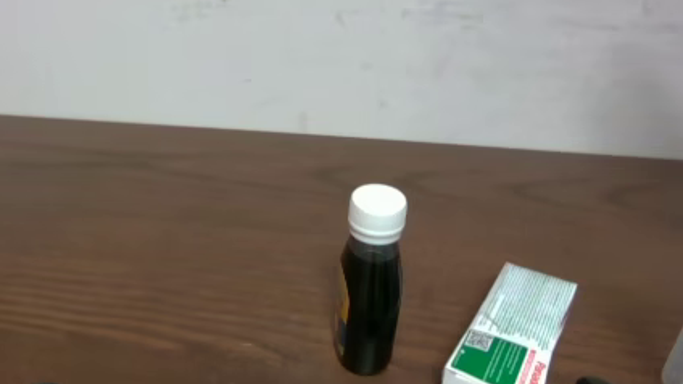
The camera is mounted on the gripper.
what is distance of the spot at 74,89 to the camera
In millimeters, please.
Somewhere near 606 millimeters.
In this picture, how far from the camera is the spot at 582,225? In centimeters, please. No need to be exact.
Roughly 48 centimeters.
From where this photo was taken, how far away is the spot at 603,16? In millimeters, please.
Estimated at 547 millimeters.
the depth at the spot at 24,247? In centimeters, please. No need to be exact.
The depth is 40 centimeters.
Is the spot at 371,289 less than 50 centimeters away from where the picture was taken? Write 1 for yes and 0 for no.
1
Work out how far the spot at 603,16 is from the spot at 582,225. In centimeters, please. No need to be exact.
Roughly 22 centimeters in a straight line.
